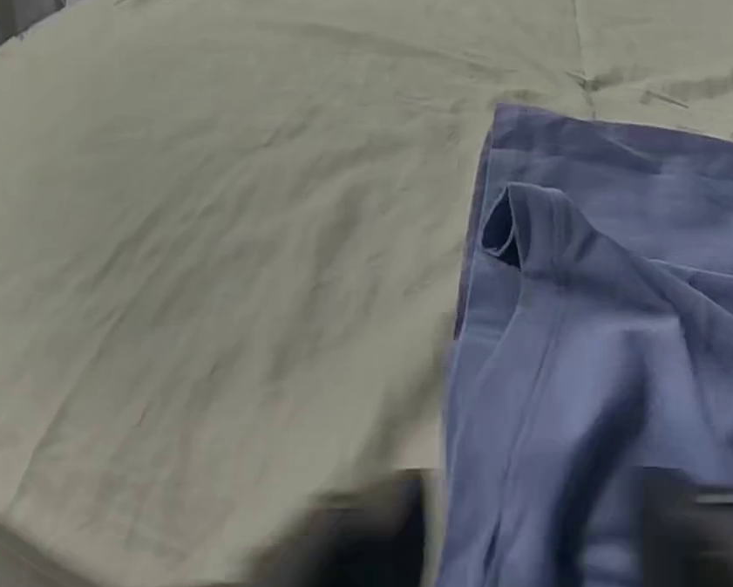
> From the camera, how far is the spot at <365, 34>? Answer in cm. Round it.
41 cm
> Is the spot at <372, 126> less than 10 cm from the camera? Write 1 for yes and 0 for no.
0
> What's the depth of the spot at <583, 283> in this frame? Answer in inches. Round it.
7 in
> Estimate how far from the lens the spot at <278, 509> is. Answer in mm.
161 mm
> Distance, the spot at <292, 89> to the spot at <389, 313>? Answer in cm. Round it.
23 cm
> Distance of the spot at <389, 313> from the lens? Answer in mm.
207 mm
